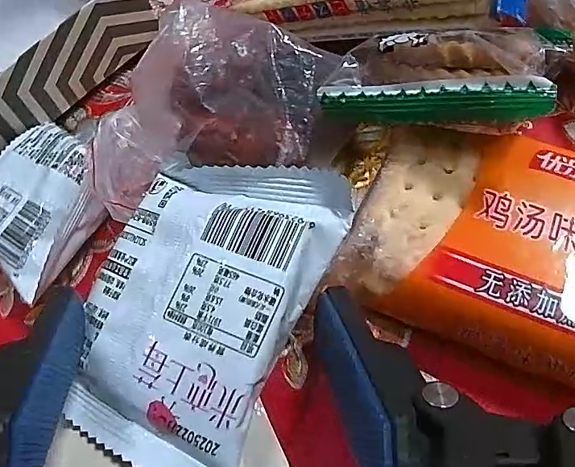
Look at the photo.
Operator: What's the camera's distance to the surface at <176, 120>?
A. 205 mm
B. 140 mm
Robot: B.
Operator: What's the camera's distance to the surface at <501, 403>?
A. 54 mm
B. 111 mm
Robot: B.
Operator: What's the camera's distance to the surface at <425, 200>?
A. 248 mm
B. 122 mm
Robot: B.
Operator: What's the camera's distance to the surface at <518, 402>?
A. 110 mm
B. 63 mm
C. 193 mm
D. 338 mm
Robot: A.
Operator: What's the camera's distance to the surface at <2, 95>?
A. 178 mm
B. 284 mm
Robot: A.
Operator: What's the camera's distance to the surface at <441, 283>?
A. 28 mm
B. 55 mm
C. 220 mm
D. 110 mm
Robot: D.
